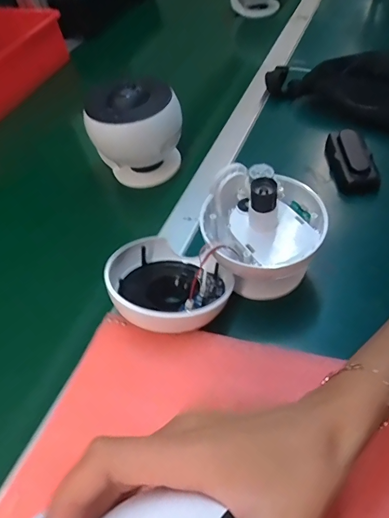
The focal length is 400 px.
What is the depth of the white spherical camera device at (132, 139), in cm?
51.5
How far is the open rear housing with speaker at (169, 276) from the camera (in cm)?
38.2
